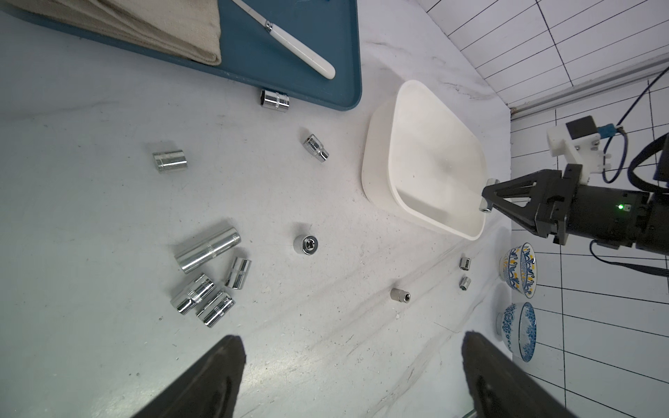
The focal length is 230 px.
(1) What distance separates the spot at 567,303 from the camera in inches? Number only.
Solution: 22.9
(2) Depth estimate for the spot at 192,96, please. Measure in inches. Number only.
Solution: 8.0
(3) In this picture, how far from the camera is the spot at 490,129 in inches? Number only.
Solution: 24.3
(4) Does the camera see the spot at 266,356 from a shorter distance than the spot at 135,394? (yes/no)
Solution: no
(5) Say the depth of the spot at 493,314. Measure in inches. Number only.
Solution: 22.4
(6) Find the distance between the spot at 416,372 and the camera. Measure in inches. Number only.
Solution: 14.8
